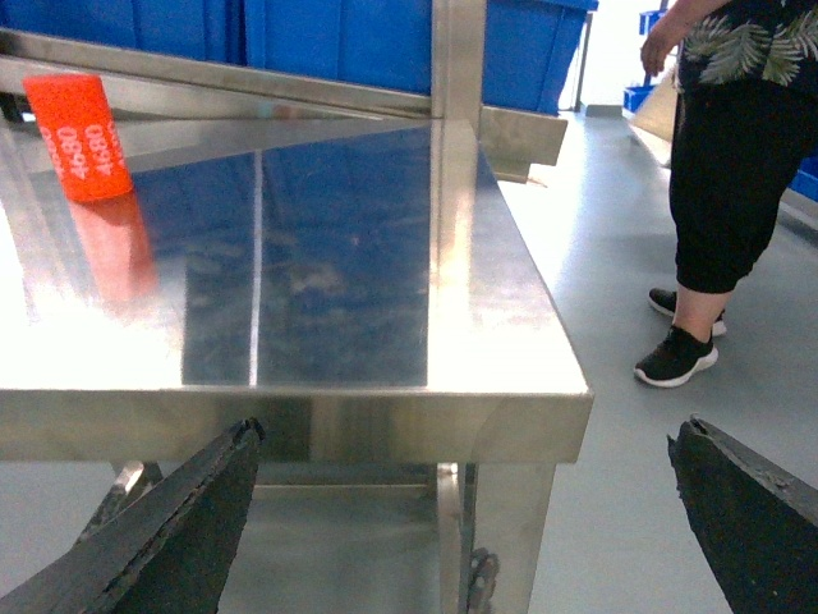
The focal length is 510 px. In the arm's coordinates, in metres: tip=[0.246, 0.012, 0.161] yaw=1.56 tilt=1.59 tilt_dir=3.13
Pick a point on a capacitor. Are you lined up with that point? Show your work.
Capacitor: at (78, 136)
Where the gripper would land if it went straight down: (451, 603)
Error right in the picture ≈ -0.255 m
Error up in the picture ≈ 0.299 m
Picture right, in the arm's axes = (cos(yaw), sin(yaw)) = (cos(1.56), sin(1.56)) = (0.011, 1.000)
Picture up, in the arm's axes = (-sin(yaw), cos(yaw)) = (-1.000, 0.011)
Move = error right · picture right + error up · picture up = -0.255 · (0.011, 1.000) + 0.299 · (-1.000, 0.011) = (-0.302, -0.252) m
New position = tip + move = (0.246, 0.012) + (-0.302, -0.252) = (-0.056, -0.240) m
Length of the move = √((-0.302)² + (-0.252)²) = 0.393 m
Lined up (within 0.02 m)? 0.393 ≥ 0.02, so no
